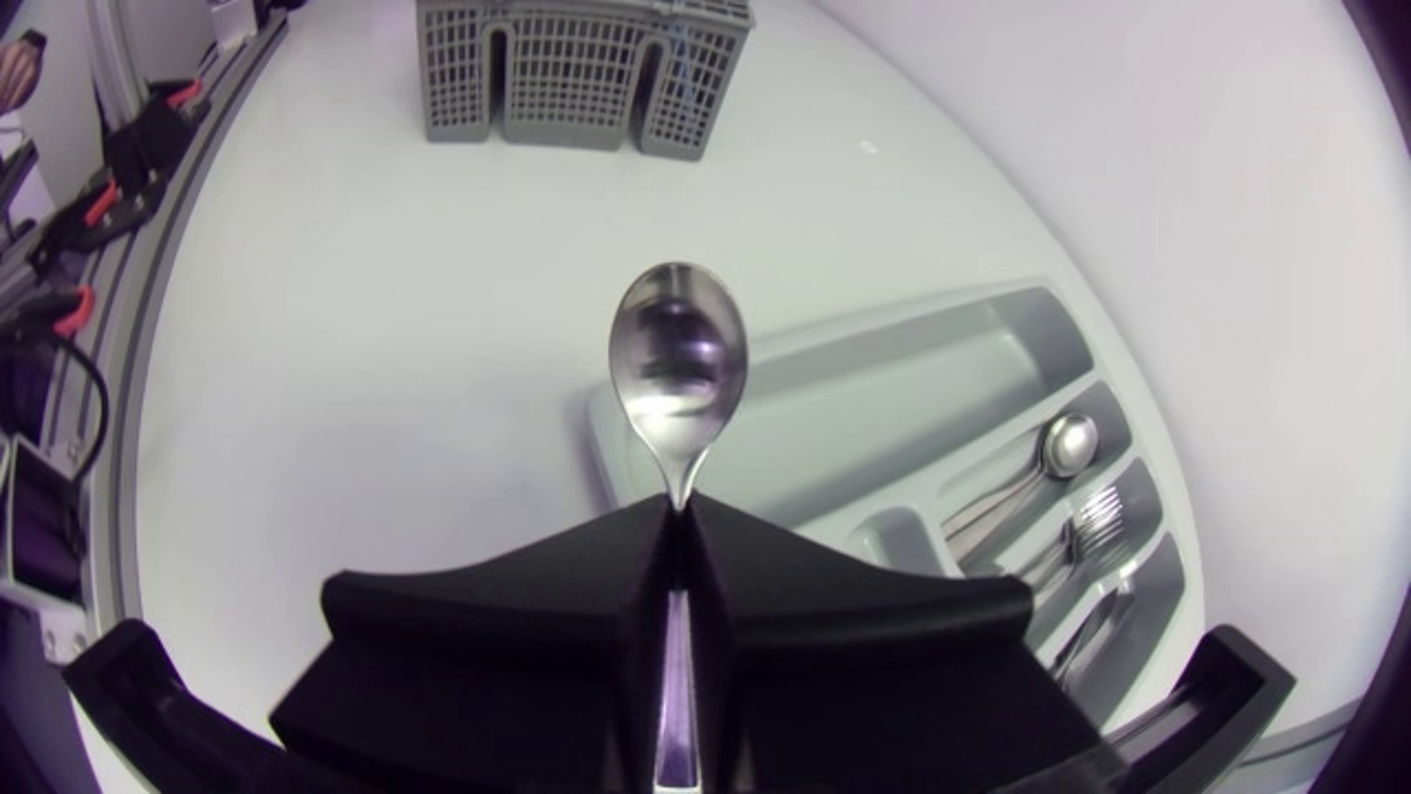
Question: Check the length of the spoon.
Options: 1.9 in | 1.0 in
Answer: 1.9 in

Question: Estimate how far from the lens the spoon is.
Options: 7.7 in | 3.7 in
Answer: 3.7 in

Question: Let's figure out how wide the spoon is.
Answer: 1.0 in

